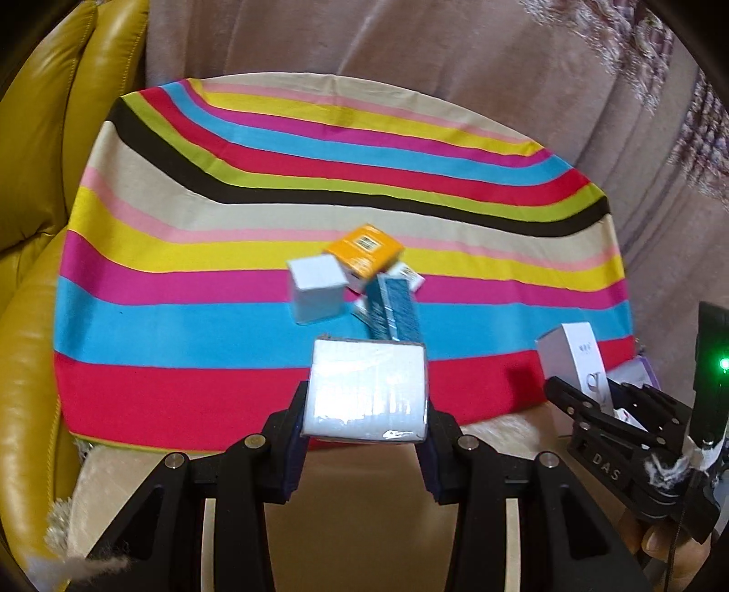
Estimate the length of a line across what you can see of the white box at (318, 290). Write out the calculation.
Physical size ≈ 5.2 cm
Endpoints: (312, 256), (323, 318)
Size in pixels = √((323 - 312)² + (318 - 256)²) = 63 px
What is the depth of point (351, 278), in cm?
25.4
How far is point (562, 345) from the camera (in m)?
0.164
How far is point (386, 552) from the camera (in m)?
0.137
